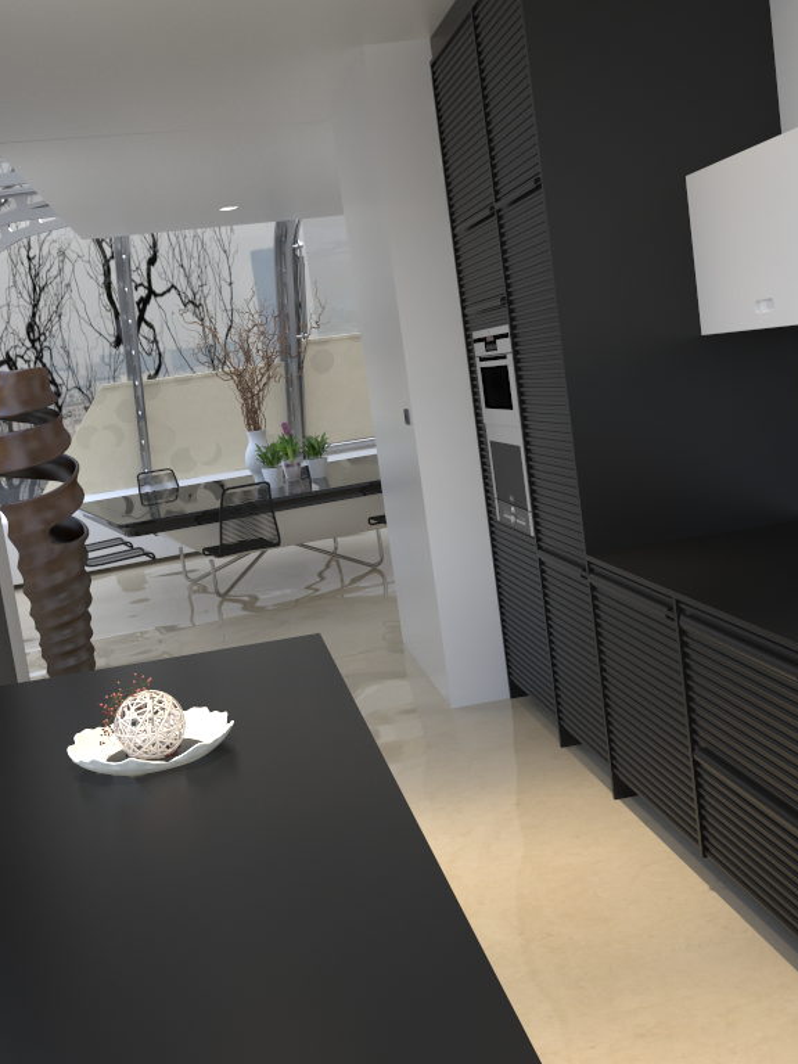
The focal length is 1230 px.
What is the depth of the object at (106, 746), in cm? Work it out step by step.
Endpoints: (69, 758), (231, 726)
Physical size ≈ 33.5 cm
Size in the image = √((231 - 69)² + (758 - 726)²) = 165 px
Distance = focal length · physical size / size in the image = 1230 · 33.5 / 165 = 249.7 cm
